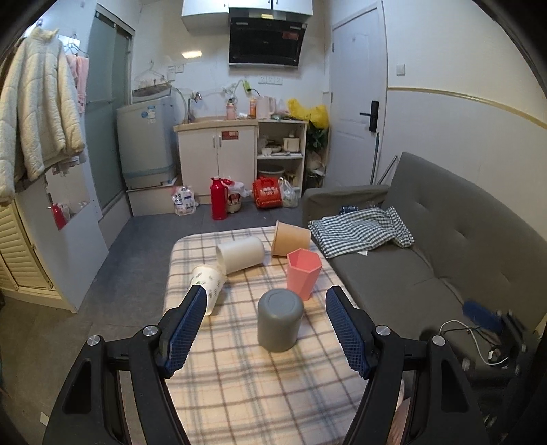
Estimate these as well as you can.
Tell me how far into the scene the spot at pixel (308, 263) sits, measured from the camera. The depth of the spot at pixel (308, 263) is 42.0 cm.
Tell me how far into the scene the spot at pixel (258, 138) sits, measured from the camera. The depth of the spot at pixel (258, 138) is 192.2 cm.
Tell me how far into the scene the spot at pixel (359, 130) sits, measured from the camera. The depth of the spot at pixel (359, 130) is 148.4 cm.
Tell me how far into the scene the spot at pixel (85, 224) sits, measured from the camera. The depth of the spot at pixel (85, 224) is 100.8 cm.
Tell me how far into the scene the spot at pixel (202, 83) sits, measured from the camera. The depth of the spot at pixel (202, 83) is 168.9 cm.
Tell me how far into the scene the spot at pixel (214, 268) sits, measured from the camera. The depth of the spot at pixel (214, 268) is 40.3 cm.
